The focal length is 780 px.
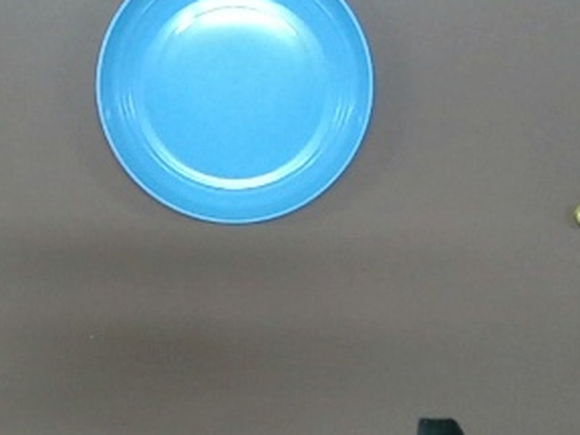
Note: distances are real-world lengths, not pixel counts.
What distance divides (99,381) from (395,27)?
353mm

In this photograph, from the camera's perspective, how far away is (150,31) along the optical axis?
549 millimetres

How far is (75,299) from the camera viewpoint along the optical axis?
1.955 ft

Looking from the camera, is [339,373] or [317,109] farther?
[339,373]

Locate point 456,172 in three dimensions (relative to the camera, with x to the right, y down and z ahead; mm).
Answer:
(126, -35, 603)

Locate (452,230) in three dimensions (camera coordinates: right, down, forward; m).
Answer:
(0.123, 0.009, 0.612)

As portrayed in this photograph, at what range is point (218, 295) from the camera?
60.6 centimetres

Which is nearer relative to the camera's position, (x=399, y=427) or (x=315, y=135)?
(x=315, y=135)

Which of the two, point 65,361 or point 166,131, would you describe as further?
point 65,361

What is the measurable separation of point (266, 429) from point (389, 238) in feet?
0.59

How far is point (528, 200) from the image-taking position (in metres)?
0.61

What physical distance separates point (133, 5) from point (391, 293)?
0.957 ft

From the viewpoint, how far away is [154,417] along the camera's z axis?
2.038 ft

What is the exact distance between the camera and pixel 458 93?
1.939 ft

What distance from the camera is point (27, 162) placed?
22.47 inches

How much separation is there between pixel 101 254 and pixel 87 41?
0.528 ft

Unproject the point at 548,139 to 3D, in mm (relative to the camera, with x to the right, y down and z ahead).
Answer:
(196, -60, 605)

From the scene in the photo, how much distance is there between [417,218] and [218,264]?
0.16 m

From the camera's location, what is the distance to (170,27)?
552mm

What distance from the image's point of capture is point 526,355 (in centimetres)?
63.9

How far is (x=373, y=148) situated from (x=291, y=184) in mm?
70
